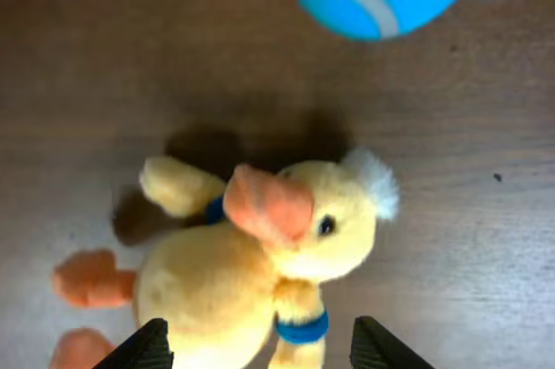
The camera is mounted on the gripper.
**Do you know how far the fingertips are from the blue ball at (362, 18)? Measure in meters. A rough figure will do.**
0.09 m.

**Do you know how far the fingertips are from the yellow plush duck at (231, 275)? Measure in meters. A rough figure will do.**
0.05 m.

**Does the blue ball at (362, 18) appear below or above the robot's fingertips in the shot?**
Above.

